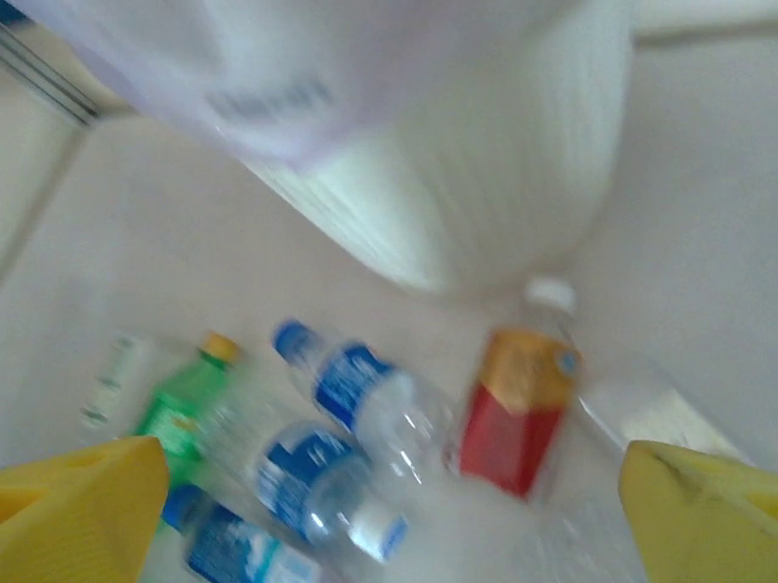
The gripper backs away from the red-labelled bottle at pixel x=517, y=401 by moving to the left.
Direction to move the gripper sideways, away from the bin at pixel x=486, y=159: left.
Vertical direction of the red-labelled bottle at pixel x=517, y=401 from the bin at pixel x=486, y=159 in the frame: down
